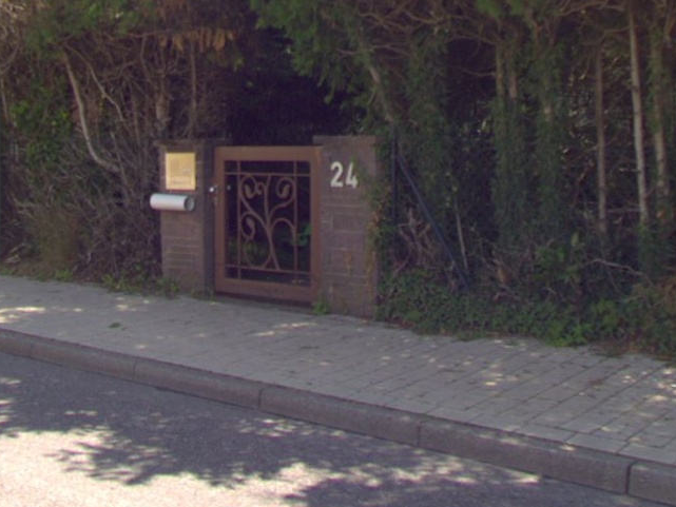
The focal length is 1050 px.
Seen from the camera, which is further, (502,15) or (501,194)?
(501,194)

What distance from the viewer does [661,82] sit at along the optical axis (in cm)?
651

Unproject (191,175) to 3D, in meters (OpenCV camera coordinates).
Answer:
(-1.21, -0.62, 8.60)

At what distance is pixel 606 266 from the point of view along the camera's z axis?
22.6ft

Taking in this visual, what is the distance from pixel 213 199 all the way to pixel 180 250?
52 centimetres

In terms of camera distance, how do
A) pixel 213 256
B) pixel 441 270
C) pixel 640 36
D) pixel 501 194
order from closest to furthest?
pixel 640 36, pixel 441 270, pixel 501 194, pixel 213 256

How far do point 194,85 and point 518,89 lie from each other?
2.68 metres

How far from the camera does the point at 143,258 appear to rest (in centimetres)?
906

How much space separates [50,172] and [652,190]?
5.52m

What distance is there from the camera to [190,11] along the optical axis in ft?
27.7

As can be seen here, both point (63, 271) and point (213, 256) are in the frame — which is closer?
point (213, 256)

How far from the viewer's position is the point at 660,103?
6541mm

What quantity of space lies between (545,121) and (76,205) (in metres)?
4.71

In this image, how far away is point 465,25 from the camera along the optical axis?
274 inches

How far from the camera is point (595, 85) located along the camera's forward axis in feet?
23.1

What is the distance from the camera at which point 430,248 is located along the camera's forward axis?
7.48 m

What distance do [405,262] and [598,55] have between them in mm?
1897

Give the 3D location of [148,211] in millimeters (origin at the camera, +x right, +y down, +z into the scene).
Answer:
(-1694, -360, 9305)

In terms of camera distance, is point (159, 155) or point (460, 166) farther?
point (159, 155)

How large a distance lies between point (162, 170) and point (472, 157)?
2635 mm

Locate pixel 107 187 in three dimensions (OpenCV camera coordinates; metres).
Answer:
(-2.17, -0.61, 9.77)

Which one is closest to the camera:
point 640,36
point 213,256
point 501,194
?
point 640,36

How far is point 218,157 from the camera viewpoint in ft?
27.9
